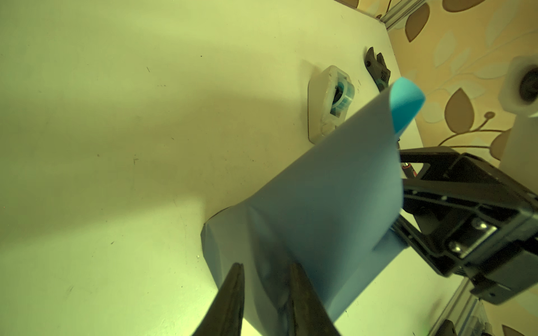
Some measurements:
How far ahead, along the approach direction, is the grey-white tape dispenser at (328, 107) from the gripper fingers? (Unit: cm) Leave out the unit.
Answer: 24.4
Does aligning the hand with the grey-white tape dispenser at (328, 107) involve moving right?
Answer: yes
